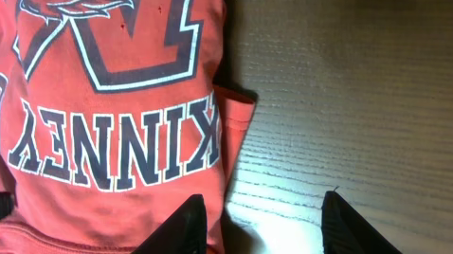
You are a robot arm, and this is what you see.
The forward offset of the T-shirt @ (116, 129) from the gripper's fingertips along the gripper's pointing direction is 8cm.
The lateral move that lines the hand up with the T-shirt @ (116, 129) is 8cm left.
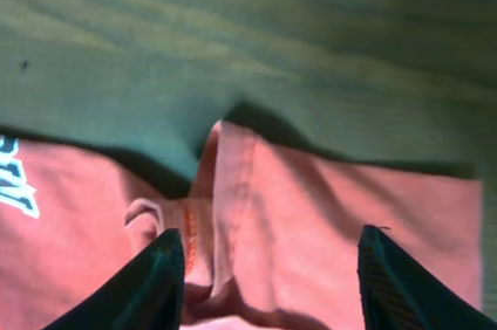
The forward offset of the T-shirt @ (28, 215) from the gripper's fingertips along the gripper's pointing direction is 10cm.
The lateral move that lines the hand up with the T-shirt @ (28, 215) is 14cm left.
